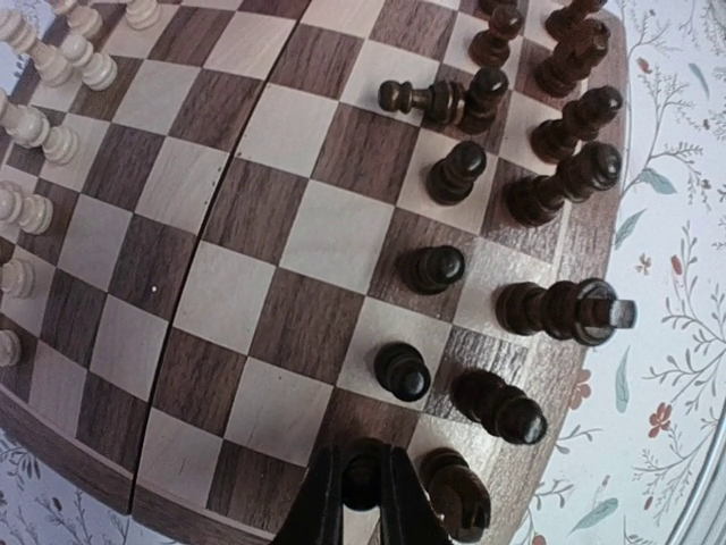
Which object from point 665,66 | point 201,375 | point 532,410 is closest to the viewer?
point 532,410

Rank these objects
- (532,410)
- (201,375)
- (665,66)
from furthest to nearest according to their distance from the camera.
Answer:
1. (665,66)
2. (201,375)
3. (532,410)

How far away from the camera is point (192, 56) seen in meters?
0.128

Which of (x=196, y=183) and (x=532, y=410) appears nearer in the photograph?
(x=532, y=410)

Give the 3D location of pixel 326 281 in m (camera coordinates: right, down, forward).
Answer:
(-0.011, 0.004, 0.122)

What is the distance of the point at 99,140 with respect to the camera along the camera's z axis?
4.90 inches

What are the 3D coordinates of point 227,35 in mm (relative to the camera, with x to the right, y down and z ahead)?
(-53, -92, 129)

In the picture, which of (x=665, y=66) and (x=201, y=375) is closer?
(x=201, y=375)

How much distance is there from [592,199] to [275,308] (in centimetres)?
12.2

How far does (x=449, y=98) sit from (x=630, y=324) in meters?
0.086

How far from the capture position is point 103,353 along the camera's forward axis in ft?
0.384

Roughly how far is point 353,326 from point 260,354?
1.23 inches

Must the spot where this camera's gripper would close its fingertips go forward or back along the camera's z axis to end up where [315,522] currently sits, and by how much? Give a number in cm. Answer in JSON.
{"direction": "back", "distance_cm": 3.4}

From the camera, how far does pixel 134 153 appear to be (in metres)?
0.124

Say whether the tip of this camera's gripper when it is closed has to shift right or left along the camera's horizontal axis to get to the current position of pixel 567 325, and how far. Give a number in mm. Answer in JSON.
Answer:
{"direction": "right", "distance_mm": 50}

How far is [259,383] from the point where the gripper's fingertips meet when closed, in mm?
43

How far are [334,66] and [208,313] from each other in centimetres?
9.8

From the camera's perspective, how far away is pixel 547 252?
0.413 feet

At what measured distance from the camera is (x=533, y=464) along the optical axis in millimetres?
119

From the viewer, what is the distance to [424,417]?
0.119 metres

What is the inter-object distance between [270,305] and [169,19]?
13.1cm

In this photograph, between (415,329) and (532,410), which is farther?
(415,329)

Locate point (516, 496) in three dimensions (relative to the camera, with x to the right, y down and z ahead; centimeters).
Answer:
(5.8, 8.5, 11.8)

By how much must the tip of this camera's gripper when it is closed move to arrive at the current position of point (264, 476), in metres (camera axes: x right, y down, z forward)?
(-0.032, 0.019, 0.022)

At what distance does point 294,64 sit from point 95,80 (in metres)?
0.084

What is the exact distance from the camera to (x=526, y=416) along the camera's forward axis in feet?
0.268

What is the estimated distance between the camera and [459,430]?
0.119 m
